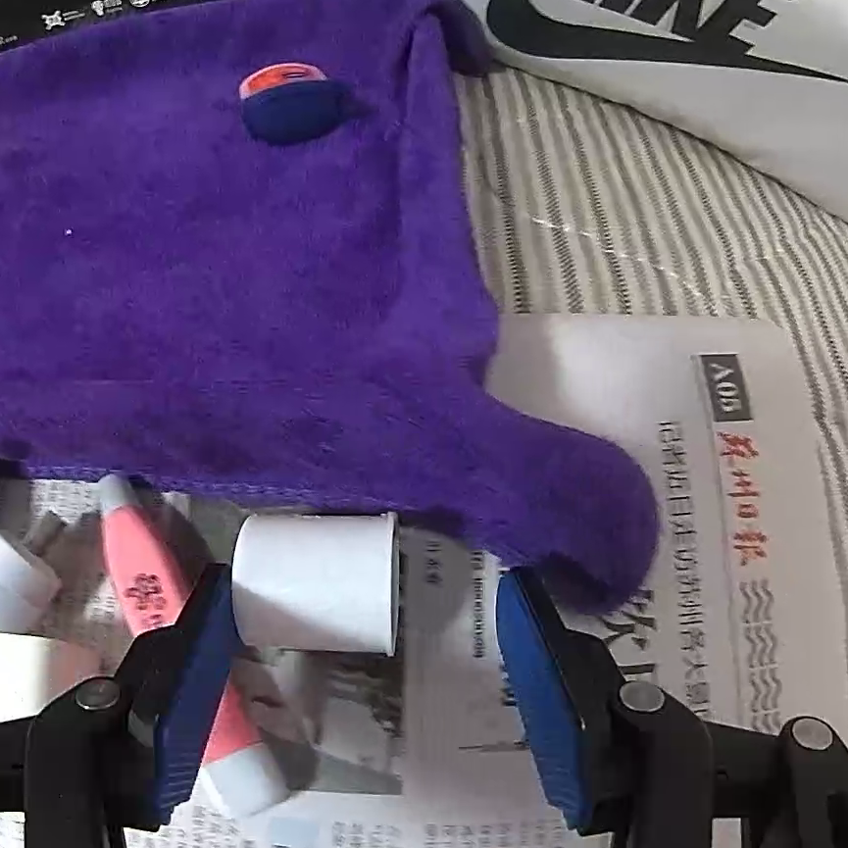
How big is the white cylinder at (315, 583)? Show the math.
Real size ≈ 2.6 cm
Edges: (315, 516), (315, 650)
Size in pixels = 650 - 516 = 134 px
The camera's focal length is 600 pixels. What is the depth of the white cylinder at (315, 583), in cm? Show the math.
Distance = focal length * real size / size in pixels = 600 * 2.6 / 134 = 11.6 cm
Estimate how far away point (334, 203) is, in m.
0.184
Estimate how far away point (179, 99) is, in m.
0.224
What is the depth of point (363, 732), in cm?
11.9
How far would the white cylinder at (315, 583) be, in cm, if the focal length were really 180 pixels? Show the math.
Distance = focal length * real size / size in pixels = 180 * 2.6 / 134 = 3.5 cm
